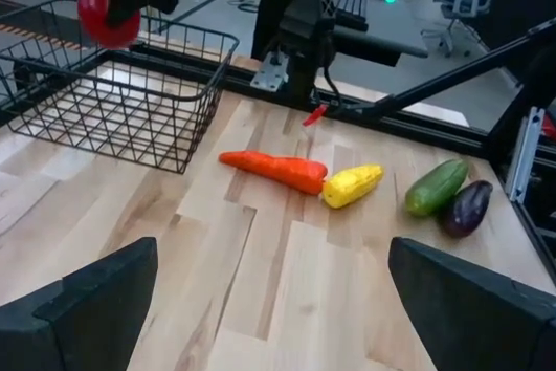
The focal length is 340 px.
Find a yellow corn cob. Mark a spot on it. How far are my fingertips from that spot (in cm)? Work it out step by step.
Where the fingertips would meet: at (276, 251), depth ≈ 11.0 cm
Yellow corn cob: at (357, 179), depth ≈ 42.9 cm
Forward = object depth - fingertip depth = 42.9 - 11.0 = 31.9 cm
Right of the fingertips ≈ 13.2 cm
Down from the fingertips ≈ -3.4 cm
Distance = √(forward² + right² + down²) = √(31.9² + 13.2² + (-3.4)²) = 34.7 cm
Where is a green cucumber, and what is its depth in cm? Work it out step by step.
Pixel: (428, 195)
Edges: (427, 174), (448, 202)
Size in the image = √((448 - 427)² + (202 - 174)²) = 35 px
Real size ≈ 4.5 cm
Distance from the camera = focal length × real size / size in the image = 340 × 4.5 / 35 = 43.7 cm
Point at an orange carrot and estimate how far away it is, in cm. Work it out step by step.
Pixel: (301, 173)
Edges: (237, 151), (323, 181)
Size in the image = √((323 - 237)² + (181 - 151)²) = 91 px
Real size ≈ 12.0 cm
Distance from the camera = focal length × real size / size in the image = 340 × 12.0 / 91 = 44.8 cm
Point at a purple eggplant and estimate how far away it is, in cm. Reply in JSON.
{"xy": [462, 218], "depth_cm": 41.4}
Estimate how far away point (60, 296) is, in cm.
6.7
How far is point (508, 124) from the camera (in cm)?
55.2
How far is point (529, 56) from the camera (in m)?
0.49
